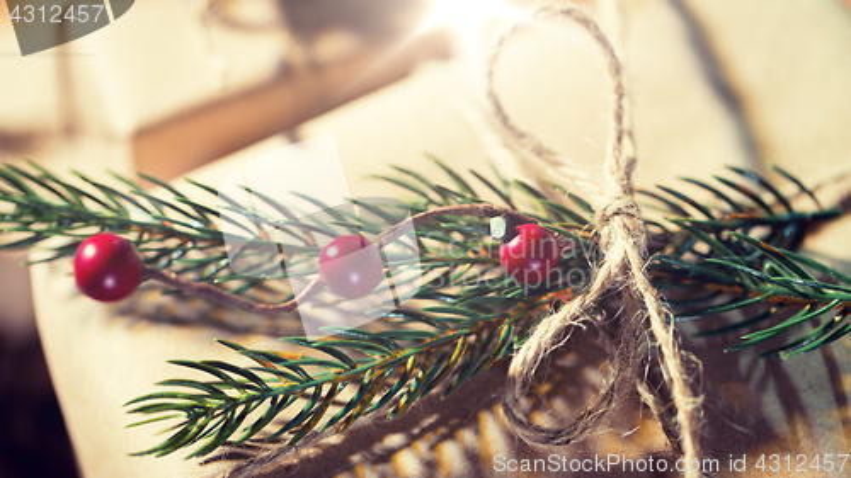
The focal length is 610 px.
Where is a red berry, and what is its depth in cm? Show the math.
Pixel: (106, 267)
Edge pixels: (79, 247), (135, 288)
Span in the image = √((135 − 79)² + (288 − 247)²) = 69 px
Physical span ≈ 1.2 cm
Distance = focal length × physical span ÷ span in the image = 610 × 1.2 ÷ 69 = 10.6 cm
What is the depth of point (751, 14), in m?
0.149
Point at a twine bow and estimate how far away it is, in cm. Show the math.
Pixel: (606, 276)
Edge pixels: (562, 7), (688, 477)
Span in the image = √((688 − 562)² + (477 − 7)²) = 487 px
Physical span ≈ 7.5 cm
Distance = focal length × physical span ÷ span in the image = 610 × 7.5 ÷ 487 = 9.4 cm
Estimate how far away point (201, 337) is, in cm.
12.3
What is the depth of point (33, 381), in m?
0.137
